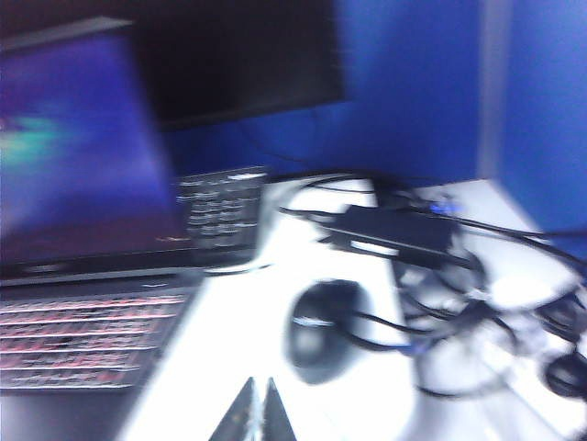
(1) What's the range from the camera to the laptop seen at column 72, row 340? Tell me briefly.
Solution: The distance from the camera to the laptop seen at column 72, row 340 is 363 millimeters.
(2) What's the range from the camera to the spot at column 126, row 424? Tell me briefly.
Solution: The distance from the camera to the spot at column 126, row 424 is 282 millimeters.
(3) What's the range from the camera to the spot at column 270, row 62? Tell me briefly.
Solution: The distance from the camera to the spot at column 270, row 62 is 462 millimeters.
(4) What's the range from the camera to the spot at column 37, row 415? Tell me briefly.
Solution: The distance from the camera to the spot at column 37, row 415 is 293 millimeters.
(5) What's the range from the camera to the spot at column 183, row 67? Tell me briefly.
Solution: The distance from the camera to the spot at column 183, row 67 is 468 millimeters.
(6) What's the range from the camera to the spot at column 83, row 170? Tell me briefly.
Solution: The distance from the camera to the spot at column 83, row 170 is 380 millimeters.
